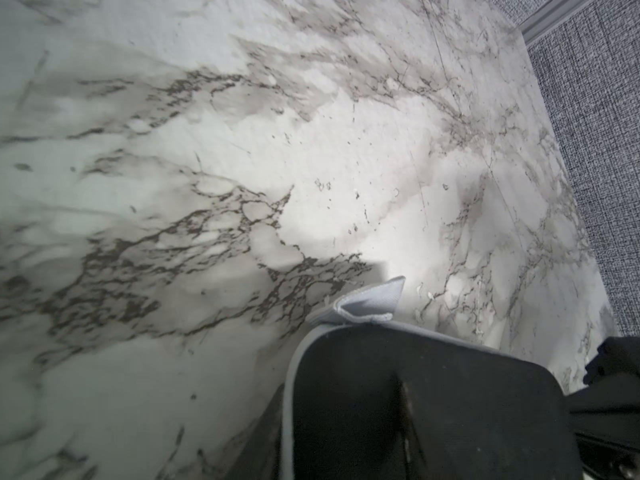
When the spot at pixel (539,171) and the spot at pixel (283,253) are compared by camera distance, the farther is the spot at pixel (539,171).
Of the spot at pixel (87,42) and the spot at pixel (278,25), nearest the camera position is the spot at pixel (87,42).
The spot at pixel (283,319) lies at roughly 11.2 cm from the camera.
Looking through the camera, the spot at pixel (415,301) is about 16.0 cm away.
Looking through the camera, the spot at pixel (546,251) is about 31.4 cm away.
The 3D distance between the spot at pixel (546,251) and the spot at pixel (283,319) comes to 35.8 cm.
